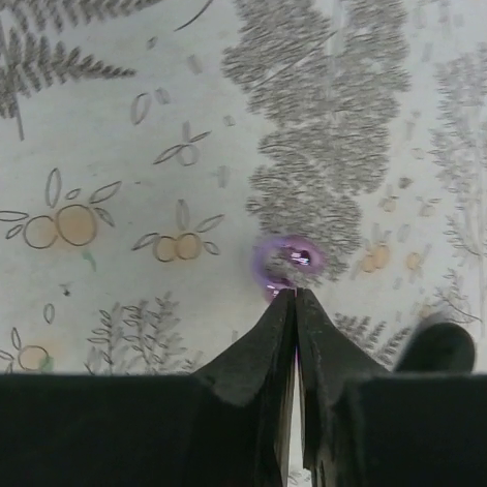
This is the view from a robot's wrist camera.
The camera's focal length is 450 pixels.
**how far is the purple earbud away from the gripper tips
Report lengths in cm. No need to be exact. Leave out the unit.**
4

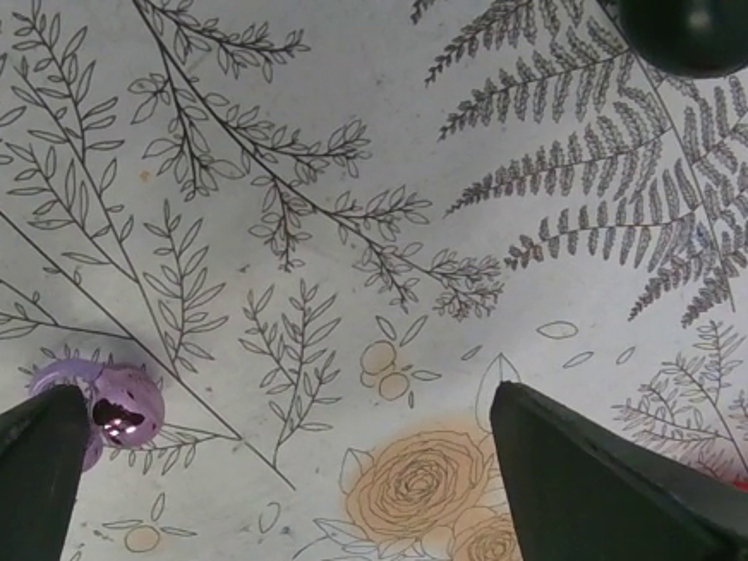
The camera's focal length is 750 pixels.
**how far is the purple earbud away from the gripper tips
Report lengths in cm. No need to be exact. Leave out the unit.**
4

